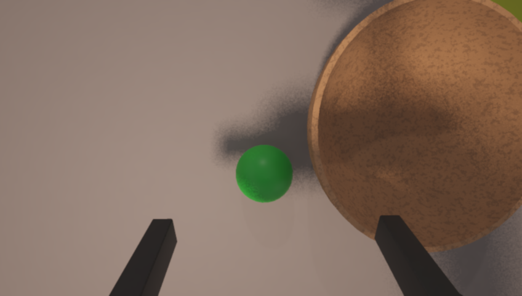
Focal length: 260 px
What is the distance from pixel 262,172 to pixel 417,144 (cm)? 14.0
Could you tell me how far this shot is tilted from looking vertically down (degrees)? 8
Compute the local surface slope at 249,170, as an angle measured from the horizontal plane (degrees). 39
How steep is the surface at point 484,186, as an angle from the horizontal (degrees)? 72
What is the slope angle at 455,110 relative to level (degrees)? 50
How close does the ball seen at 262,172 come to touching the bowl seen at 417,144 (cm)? 1.7
